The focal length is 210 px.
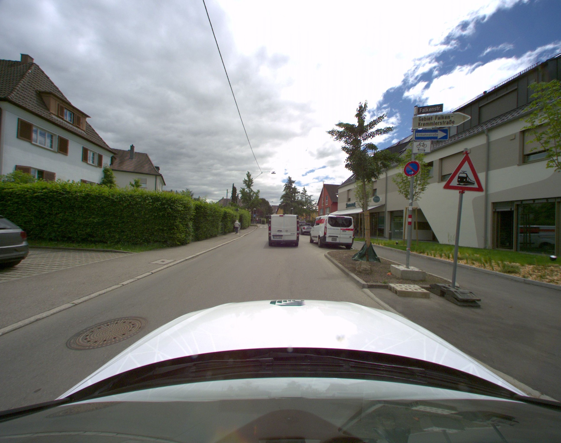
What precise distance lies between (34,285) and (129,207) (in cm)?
590

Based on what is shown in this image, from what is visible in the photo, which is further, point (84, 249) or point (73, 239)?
point (73, 239)

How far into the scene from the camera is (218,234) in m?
21.5

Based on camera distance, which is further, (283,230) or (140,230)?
(283,230)

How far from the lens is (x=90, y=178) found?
62.9 feet

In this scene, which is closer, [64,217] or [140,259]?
[140,259]

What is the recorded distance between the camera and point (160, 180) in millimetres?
34598

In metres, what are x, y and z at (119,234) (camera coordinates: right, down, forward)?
(-7.53, 0.66, 9.57)

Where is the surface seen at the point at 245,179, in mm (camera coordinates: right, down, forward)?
(-9960, -10252, 53197)

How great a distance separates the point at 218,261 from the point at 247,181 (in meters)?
48.0

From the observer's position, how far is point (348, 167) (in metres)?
8.32

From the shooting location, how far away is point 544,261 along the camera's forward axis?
6.60m

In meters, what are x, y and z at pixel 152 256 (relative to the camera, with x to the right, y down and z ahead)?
(-5.07, 1.38, 8.06)

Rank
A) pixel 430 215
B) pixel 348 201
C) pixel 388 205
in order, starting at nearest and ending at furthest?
pixel 430 215 → pixel 388 205 → pixel 348 201

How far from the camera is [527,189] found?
34.2 feet

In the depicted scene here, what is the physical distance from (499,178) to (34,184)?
73.3ft

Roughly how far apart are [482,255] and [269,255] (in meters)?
8.00

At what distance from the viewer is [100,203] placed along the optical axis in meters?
9.16

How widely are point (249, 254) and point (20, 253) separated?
657cm

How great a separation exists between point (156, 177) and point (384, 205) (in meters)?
31.6

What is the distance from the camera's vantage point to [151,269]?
643 cm

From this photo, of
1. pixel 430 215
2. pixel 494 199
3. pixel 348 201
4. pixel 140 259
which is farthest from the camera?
pixel 348 201

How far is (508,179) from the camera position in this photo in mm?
11216
